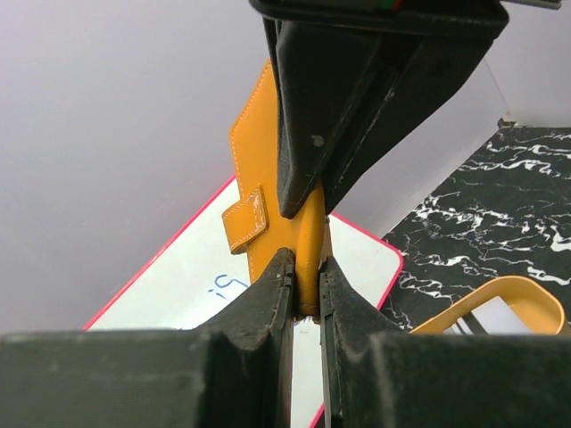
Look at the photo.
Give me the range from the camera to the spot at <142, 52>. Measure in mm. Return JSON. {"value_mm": 569}
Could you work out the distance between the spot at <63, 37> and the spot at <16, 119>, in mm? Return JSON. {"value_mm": 126}
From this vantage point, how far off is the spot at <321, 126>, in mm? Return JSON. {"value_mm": 102}
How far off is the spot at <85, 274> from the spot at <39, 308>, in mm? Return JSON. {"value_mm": 78}
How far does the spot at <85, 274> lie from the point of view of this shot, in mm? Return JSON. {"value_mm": 594}
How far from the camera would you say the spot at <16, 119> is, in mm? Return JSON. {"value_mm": 540}
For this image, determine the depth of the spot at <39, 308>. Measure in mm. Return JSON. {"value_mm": 584}
